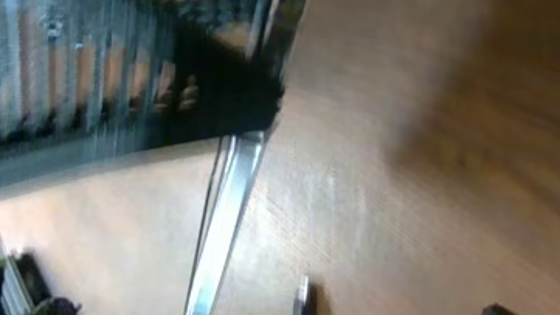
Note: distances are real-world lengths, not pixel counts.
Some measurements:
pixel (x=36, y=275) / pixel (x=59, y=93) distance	488 mm
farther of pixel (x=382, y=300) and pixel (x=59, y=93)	pixel (x=382, y=300)
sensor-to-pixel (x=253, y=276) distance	255 mm
